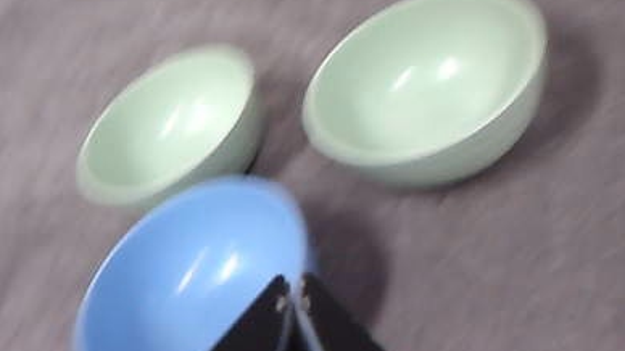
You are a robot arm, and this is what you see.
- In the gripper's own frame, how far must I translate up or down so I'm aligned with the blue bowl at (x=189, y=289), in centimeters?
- 16 centimeters down
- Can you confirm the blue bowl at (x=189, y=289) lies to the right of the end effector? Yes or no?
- no
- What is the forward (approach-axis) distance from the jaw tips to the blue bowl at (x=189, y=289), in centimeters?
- 26 centimeters
